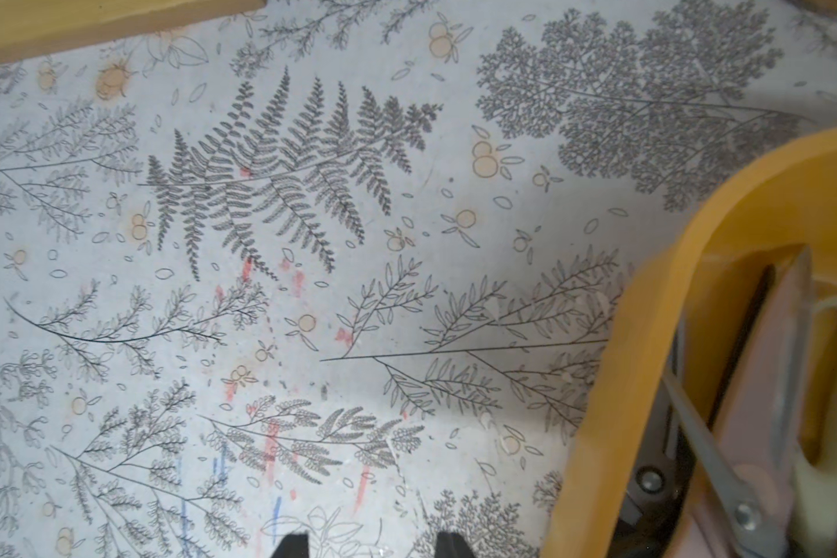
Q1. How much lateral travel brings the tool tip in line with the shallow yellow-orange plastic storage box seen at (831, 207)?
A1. 14.0 centimetres right, roughly.

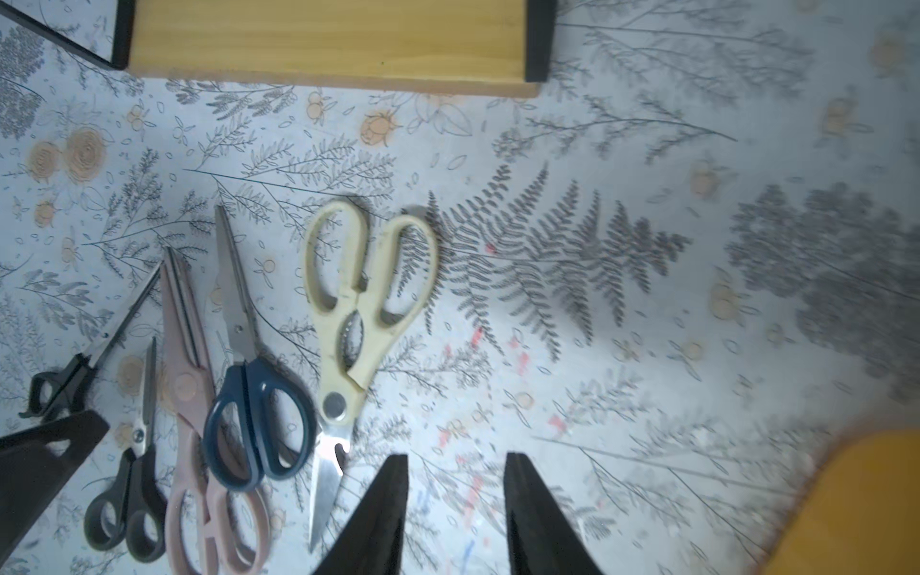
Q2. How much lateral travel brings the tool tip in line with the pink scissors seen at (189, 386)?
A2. 17.3 centimetres left, roughly.

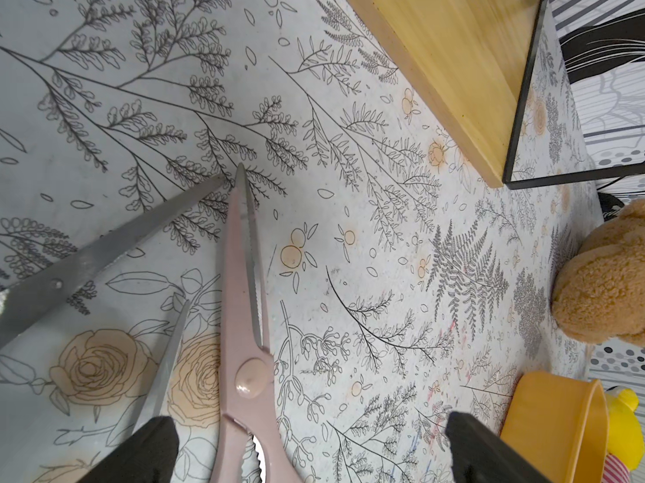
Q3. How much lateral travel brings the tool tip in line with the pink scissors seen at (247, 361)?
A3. 2.6 centimetres left, roughly.

